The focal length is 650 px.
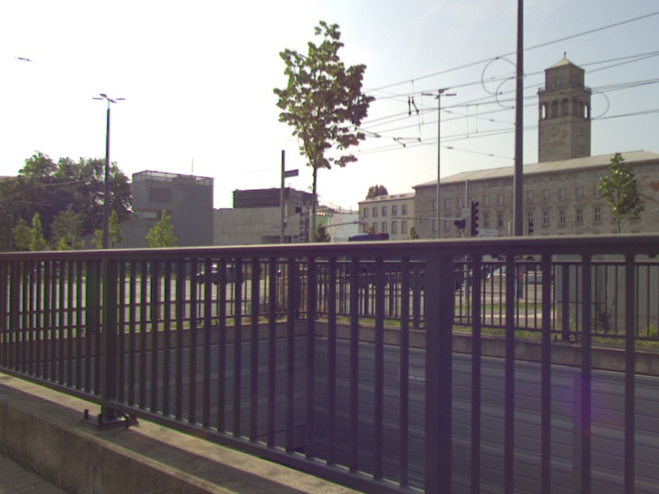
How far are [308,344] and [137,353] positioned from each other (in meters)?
3.01

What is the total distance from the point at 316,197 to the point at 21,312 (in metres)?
8.69

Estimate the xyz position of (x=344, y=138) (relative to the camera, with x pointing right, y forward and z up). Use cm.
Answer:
(33, 1282, 209)

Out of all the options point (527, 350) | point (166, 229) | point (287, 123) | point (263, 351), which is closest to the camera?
point (527, 350)

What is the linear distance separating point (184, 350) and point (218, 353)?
24.0 inches

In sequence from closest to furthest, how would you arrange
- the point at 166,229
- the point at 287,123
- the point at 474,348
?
the point at 474,348
the point at 287,123
the point at 166,229

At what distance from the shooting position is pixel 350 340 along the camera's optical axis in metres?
10.5

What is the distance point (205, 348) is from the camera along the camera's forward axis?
985 centimetres

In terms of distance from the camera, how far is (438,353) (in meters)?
8.99

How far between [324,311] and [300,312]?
605 mm

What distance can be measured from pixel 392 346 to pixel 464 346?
1.30 meters

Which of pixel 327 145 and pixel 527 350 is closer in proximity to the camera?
pixel 527 350

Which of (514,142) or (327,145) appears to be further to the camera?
(514,142)

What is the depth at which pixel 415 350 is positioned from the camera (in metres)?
9.37

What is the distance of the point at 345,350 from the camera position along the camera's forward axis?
408 inches

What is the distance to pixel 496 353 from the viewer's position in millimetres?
8391

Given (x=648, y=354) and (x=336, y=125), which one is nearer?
(x=648, y=354)

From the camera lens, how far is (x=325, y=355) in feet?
35.1

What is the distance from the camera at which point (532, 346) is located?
26.2ft

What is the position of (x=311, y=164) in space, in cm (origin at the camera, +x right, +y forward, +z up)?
(-32, 1315, 160)

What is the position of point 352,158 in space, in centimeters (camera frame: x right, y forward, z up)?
(48, 1289, 170)

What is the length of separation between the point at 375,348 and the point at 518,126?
2001 centimetres

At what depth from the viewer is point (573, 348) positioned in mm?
7545
